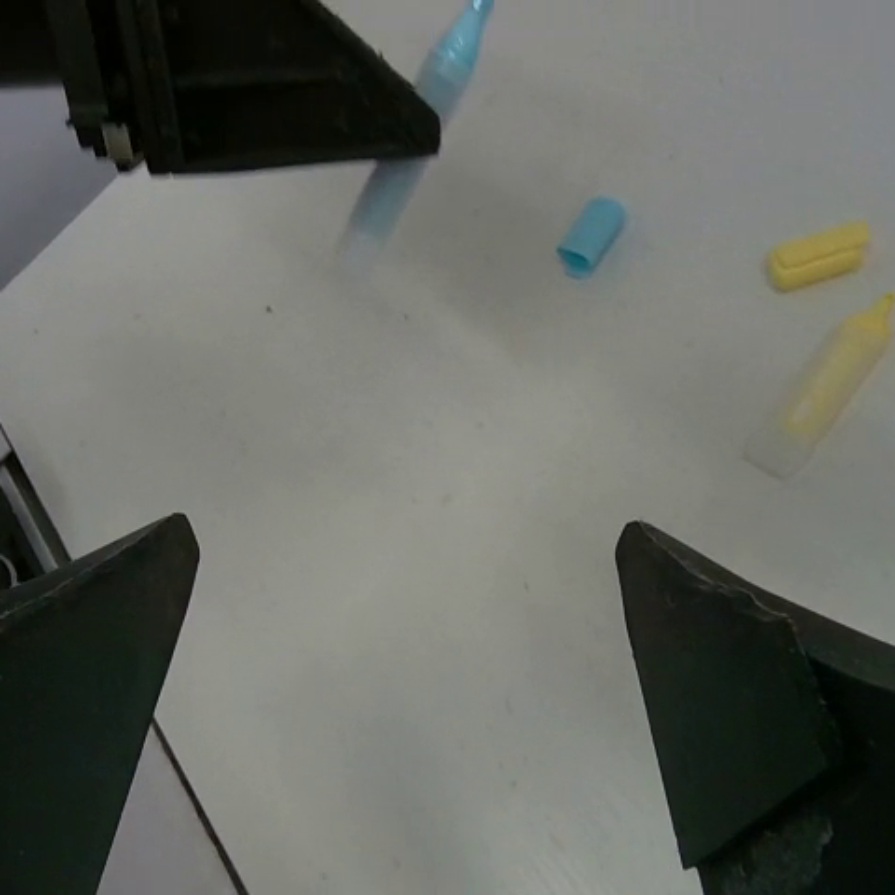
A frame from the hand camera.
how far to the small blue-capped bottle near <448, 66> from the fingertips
6.1 inches

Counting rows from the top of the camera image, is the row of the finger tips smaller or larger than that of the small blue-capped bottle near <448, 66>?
larger

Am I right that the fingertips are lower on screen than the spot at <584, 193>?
yes

